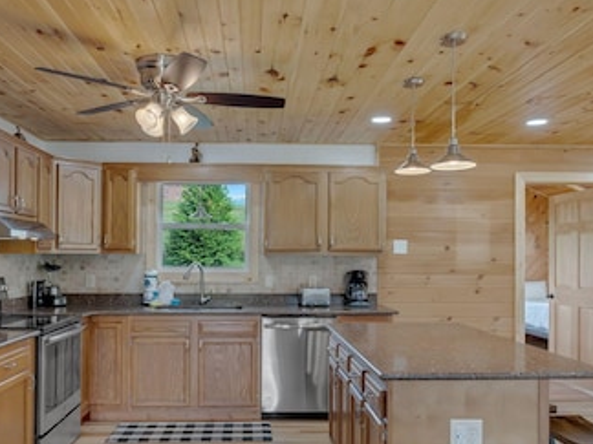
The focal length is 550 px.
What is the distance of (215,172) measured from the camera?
4927 millimetres

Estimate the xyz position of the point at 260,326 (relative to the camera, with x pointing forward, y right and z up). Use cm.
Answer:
(442, -30, -86)

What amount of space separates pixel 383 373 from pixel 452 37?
1738 millimetres

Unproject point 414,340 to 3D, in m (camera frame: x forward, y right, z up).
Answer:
(2.82, 0.60, -0.62)

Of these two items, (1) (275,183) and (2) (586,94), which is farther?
(1) (275,183)

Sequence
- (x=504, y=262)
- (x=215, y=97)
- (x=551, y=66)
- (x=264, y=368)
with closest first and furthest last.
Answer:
1. (x=215, y=97)
2. (x=551, y=66)
3. (x=264, y=368)
4. (x=504, y=262)

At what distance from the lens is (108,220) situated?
4.75 metres

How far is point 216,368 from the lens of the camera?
14.3ft

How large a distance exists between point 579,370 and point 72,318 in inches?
124

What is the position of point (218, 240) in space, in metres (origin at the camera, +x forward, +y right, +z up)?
(5.14, -0.74, -0.18)

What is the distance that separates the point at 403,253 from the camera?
17.0 ft

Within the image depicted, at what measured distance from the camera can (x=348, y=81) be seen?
3502 mm

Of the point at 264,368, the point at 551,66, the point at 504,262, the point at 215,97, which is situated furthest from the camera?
the point at 504,262

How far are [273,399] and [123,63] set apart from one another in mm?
2793

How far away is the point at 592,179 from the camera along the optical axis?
5.34 m

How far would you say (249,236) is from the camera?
5.15 metres

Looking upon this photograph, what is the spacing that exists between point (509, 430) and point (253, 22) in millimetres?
2075

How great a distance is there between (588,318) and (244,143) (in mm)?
3826

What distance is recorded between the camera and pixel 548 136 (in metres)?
5.01

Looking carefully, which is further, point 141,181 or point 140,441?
point 141,181

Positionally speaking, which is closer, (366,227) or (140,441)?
(140,441)

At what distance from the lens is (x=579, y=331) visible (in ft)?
18.7

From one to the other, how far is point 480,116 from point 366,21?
2.00m
